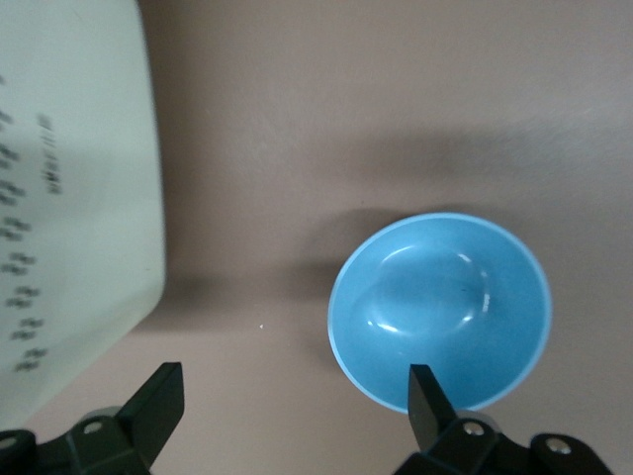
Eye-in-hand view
Question: Distance from the point at <387, 358> to the point at <360, 287>?
A. 214 millimetres B. 54 millimetres C. 108 millimetres D. 27 millimetres
Answer: B

Question: Determine whether the point at <163, 73> is positioned farther from the camera than the point at <517, 396>.
A. Yes B. No
Answer: B

Question: In three-dimensional space, how far apart are the point at <163, 73> and the point at <402, 337>?
A. 248 millimetres B. 137 millimetres C. 449 millimetres D. 76 millimetres
Answer: A

Question: Please give distance of the point at <517, 396> from the point at <504, 290>.
A. 107 millimetres B. 61 millimetres
Answer: A

Question: How far is the point at <504, 290> from where the picture was taken?
A. 253 millimetres B. 371 millimetres
Answer: A

